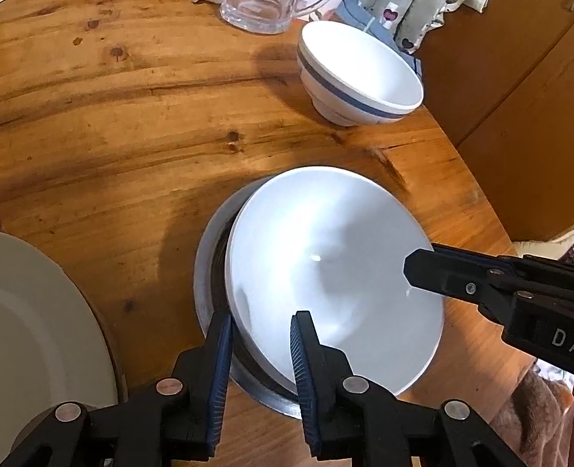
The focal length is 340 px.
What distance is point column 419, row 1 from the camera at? 72.3 centimeters
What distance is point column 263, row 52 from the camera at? 30.0 centimeters
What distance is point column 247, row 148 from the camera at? 23.4 centimeters
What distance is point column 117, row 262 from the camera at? 16.6 centimeters
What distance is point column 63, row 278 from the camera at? 12.1 centimeters
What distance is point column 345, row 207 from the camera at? 17.9 centimeters
